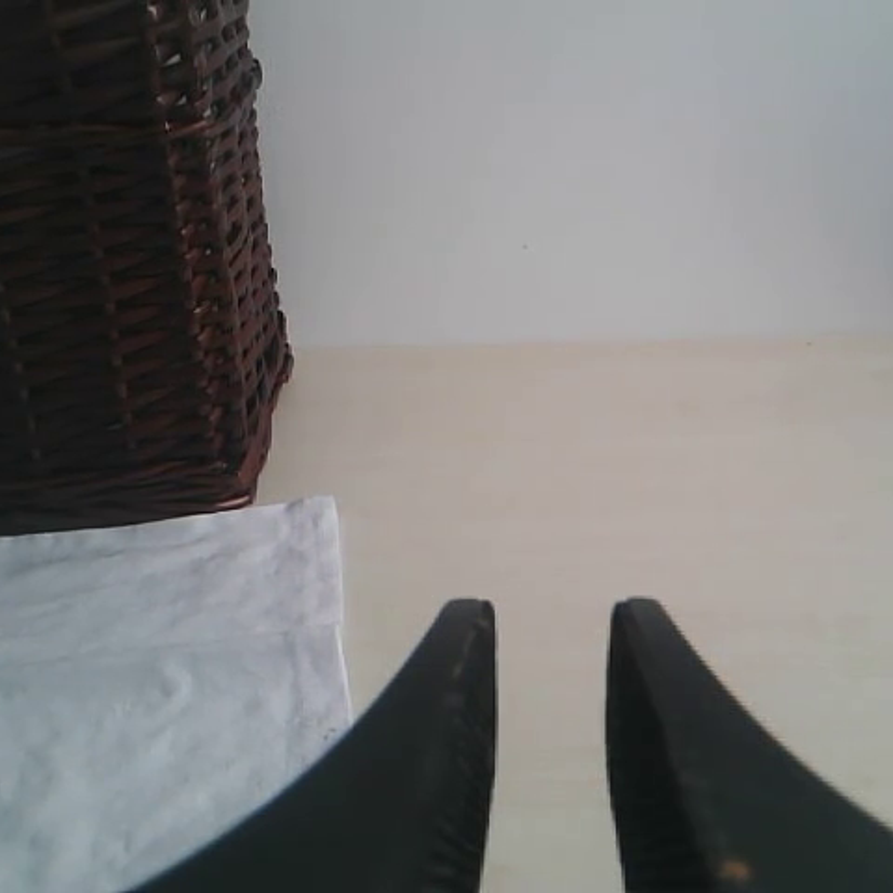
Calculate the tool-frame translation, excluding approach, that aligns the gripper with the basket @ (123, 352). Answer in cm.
Move the gripper 19.3 centimeters to the left and 5.3 centimeters down.
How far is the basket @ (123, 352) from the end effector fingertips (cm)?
Distance is 37.0 centimeters.
